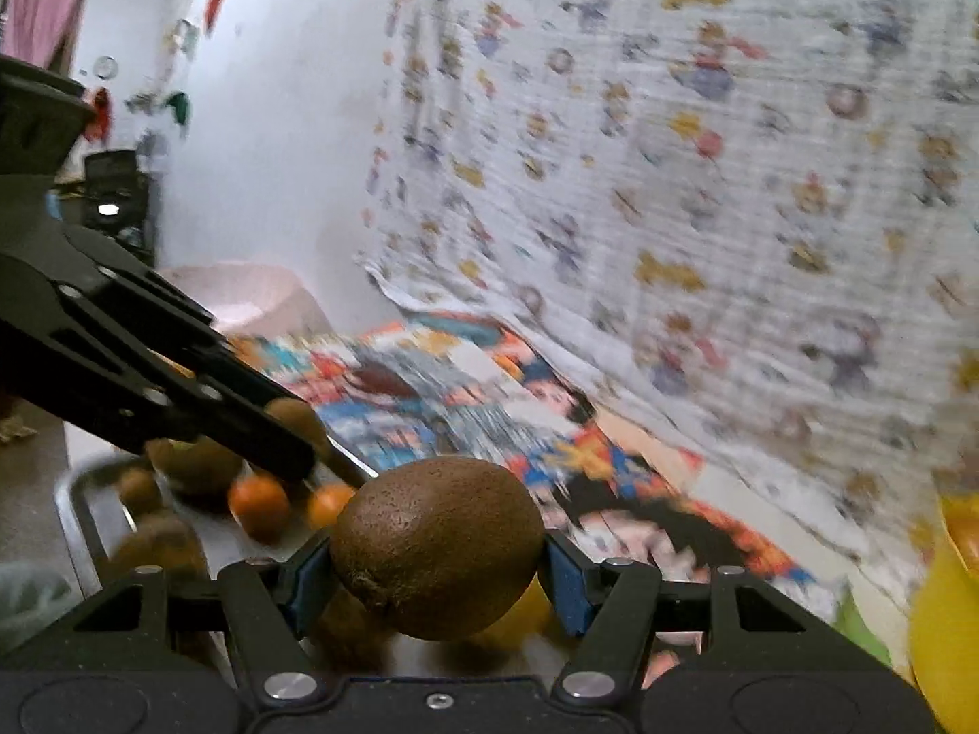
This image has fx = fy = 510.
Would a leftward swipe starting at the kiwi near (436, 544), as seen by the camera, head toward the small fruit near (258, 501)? yes
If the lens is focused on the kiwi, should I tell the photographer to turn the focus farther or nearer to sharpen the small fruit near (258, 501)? farther
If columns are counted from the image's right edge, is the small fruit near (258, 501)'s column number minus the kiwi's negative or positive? positive
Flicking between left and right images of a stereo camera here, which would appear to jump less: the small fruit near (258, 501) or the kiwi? the small fruit
